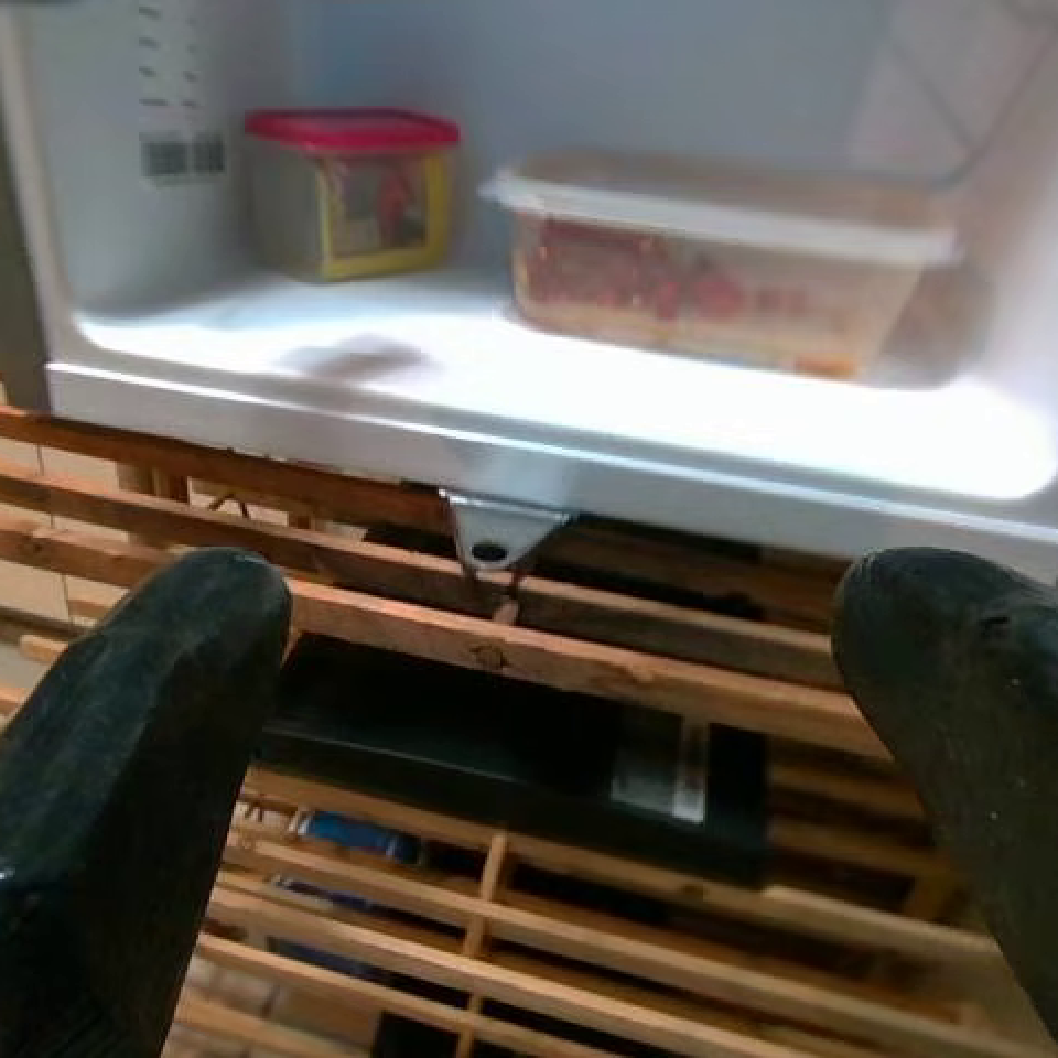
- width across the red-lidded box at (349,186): 10cm
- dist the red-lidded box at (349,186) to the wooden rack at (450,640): 24cm
